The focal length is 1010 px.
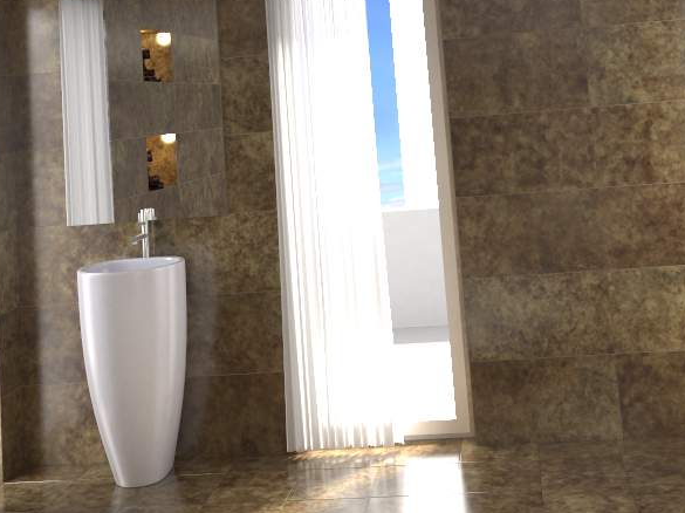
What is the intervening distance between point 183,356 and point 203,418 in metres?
0.39

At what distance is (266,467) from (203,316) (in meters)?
0.70

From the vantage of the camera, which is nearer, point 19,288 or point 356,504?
point 356,504

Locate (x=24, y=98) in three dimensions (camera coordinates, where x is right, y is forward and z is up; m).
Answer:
(-1.52, 4.89, 0.74)

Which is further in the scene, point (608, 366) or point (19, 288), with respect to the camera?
point (19, 288)

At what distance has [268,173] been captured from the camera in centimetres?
475

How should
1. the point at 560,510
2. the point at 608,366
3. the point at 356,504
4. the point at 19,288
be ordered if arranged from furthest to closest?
1. the point at 19,288
2. the point at 608,366
3. the point at 356,504
4. the point at 560,510

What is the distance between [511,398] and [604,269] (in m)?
0.70

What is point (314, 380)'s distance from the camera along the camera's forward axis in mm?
4798

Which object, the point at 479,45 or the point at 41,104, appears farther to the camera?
the point at 41,104

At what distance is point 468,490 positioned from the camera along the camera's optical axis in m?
4.29

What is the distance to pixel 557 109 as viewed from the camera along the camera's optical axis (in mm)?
4499

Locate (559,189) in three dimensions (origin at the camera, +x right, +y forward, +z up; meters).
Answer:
(0.96, 4.55, 0.29)

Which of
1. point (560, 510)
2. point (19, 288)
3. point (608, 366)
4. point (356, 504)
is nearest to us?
point (560, 510)

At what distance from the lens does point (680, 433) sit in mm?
4630

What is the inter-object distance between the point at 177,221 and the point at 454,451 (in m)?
1.60

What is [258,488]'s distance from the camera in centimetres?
454

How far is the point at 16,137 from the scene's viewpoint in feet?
16.1

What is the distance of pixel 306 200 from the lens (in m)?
4.70

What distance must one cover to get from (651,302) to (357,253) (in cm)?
131

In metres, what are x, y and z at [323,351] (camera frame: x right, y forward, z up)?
(-0.08, 4.82, -0.41)

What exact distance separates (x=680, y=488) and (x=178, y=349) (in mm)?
2103

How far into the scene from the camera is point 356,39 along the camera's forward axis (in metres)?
4.56
